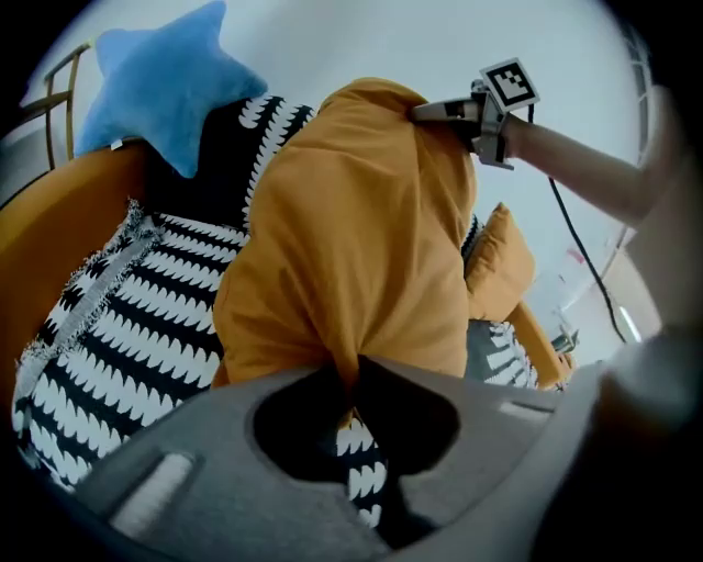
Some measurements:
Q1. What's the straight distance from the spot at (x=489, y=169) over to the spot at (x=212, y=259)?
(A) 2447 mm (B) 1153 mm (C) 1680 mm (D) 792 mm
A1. (D)

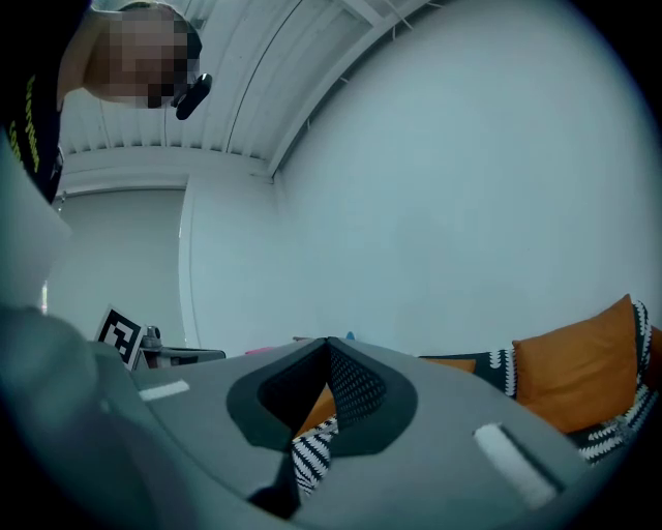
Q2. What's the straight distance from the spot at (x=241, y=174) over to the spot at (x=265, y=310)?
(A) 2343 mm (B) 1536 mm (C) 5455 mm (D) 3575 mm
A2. (B)

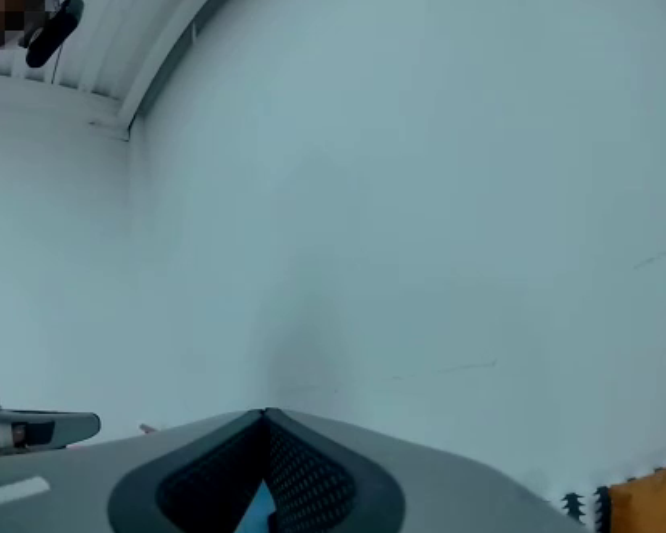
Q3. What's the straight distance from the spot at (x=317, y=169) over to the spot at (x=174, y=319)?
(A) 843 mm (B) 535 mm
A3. (A)

